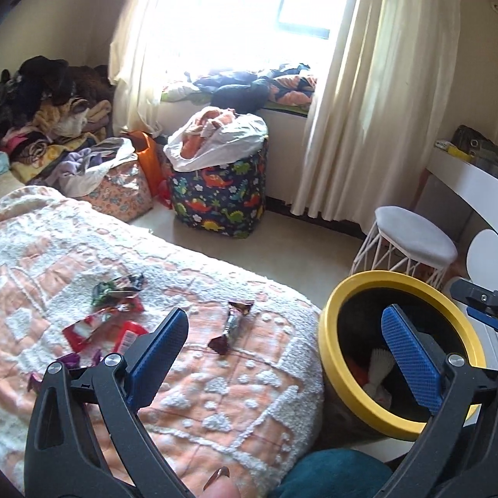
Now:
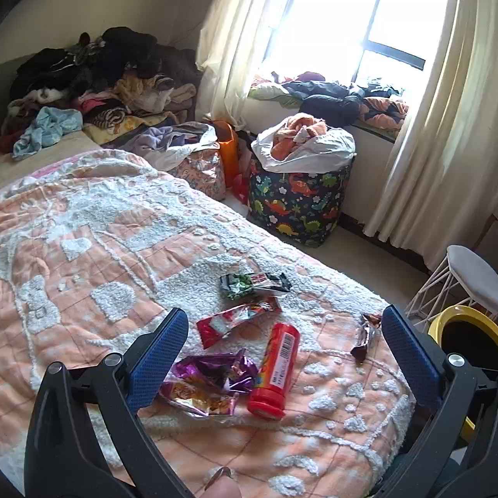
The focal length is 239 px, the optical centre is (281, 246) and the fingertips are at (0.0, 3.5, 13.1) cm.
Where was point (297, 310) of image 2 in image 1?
[162, 307]
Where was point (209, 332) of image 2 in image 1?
[74, 338]
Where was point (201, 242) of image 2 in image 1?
[81, 258]
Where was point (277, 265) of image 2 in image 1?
[145, 265]
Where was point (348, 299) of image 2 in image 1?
[217, 287]
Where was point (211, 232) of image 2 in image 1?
[90, 247]
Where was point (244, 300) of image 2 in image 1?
[107, 305]
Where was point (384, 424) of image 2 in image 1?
[257, 423]
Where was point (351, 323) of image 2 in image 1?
[218, 312]
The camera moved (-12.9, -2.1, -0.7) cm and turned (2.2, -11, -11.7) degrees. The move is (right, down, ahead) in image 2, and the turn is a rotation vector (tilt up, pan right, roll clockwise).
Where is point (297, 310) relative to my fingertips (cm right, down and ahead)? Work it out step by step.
Same point in image 1: (162, 307)
Lens distortion: too large to triangulate
Depth by eye ≈ 28.9 cm
Right of the camera ≈ 1.9 cm
Down from the camera ≈ 8.0 cm
From the fingertips = (right, down, depth) - fingertips = (1.9, 8.0, 28.9) - (0.0, 3.5, 13.1) = (1.9, 4.5, 15.8) cm
Between the fingers? no
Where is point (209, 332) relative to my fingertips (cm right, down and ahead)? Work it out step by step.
Same point in image 1: (74, 338)
Lens distortion: too large to triangulate
Depth by eye ≈ 20.6 cm
Right of the camera ≈ -6.7 cm
Down from the camera ≈ 8.1 cm
From the fingertips = (right, down, depth) - fingertips = (-6.7, 8.1, 20.6) - (0.0, 3.5, 13.1) = (-6.7, 4.6, 7.5) cm
Between the fingers? no
